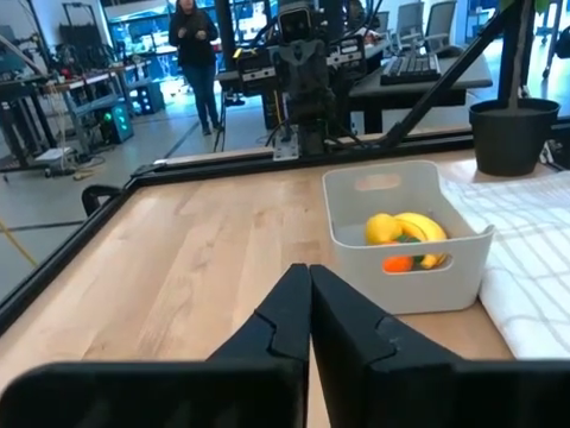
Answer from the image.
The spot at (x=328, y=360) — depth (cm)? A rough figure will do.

8

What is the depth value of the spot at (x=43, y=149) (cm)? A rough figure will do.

487

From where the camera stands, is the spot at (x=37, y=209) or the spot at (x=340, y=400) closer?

spot at (x=340, y=400)

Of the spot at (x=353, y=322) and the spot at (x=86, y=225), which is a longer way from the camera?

spot at (x=86, y=225)

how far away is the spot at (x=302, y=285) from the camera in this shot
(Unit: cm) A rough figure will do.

9

